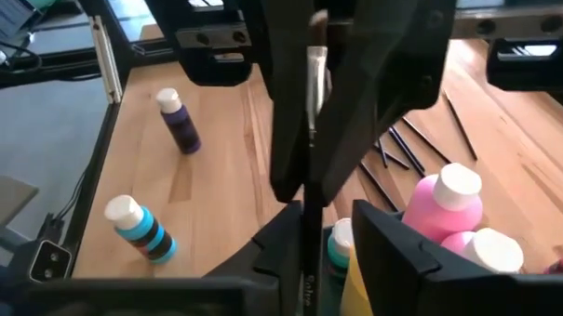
**If this photo were rotated 360 degrees, which side would the purple bottle seen at x=181, y=123 be on, left or right?
A) right B) left**
B

**Moving a pointer rightward across the image, is the purple bottle seen at x=181, y=123 reached after the shaft seen at x=316, y=70?
A) no B) yes**
A

**If objects in the photo were listed from top to bottom, which of the thin paintbrush seen at x=312, y=261 or the purple bottle seen at x=181, y=123 would come earlier?
A) the thin paintbrush B) the purple bottle**
B

**To make the thin paintbrush seen at x=312, y=261 as far from the camera as the purple bottle seen at x=181, y=123, which way would the thin paintbrush seen at x=312, y=261 need to move, toward the camera or away from the camera?
A) away from the camera B) toward the camera**
A

